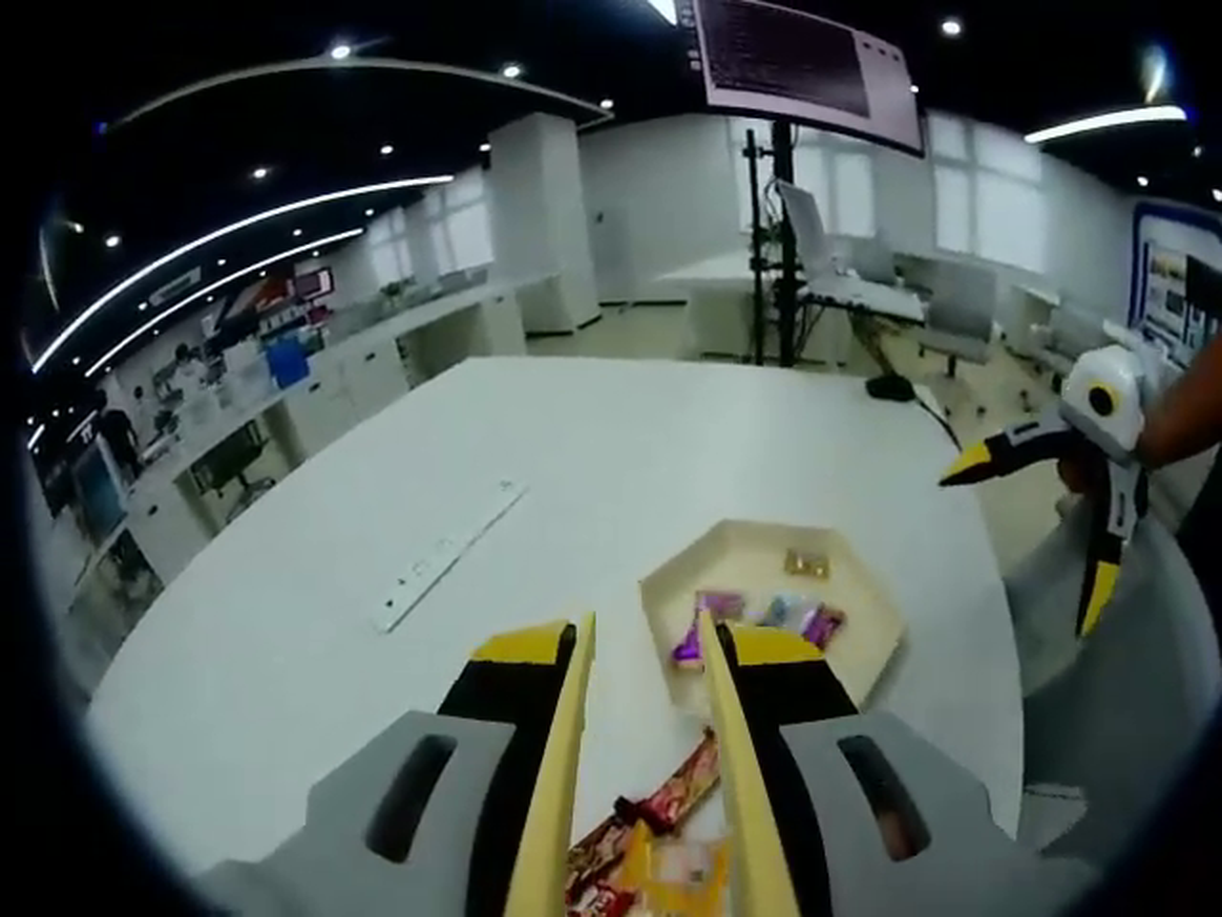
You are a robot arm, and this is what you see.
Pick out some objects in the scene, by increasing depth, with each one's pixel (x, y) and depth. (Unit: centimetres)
- purple wrapped candy: [821, 623]; 27.2 cm
- purple wrapped candy: [720, 604]; 30.8 cm
- gold wrapped candy: [810, 564]; 34.0 cm
- beige octagonal tray: [734, 556]; 37.0 cm
- white power strip: [422, 574]; 39.3 cm
- gray office chair: [963, 302]; 188.1 cm
- gray office chair: [873, 260]; 339.8 cm
- gray office chair: [449, 283]; 401.0 cm

